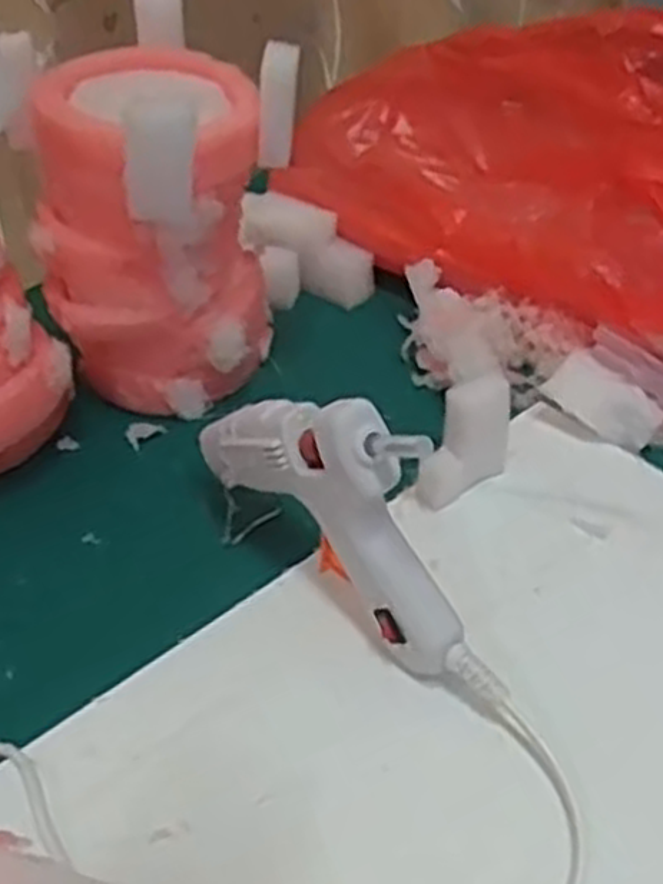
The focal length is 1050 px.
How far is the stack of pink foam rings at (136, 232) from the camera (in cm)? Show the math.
Endpoints: (138, 47), (159, 414)
Actual size: about 18.5 cm
Size in the image = sqrt((159 - 138)^2 + (414 - 47)^2) = 368 px
Depth = focal length * actual size / size in the image = 1050 * 18.5 / 368 = 52.8 cm
